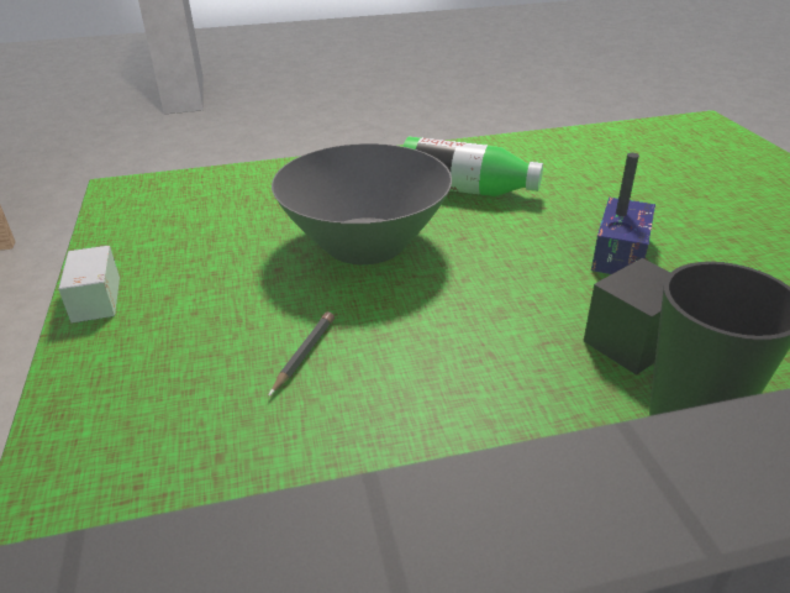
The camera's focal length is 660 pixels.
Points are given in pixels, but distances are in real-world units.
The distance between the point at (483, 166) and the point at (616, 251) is 0.180 m.
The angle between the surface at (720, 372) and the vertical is 6°.
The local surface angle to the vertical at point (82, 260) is 90°.
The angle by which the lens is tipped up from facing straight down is 54°.
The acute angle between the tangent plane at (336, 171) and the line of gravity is 31°.
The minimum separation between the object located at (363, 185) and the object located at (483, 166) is 0.045 m.
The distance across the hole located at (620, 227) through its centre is 0.022 m.
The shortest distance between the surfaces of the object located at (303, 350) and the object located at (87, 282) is 0.171 m.
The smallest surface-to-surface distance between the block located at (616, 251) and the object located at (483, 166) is 0.079 m.
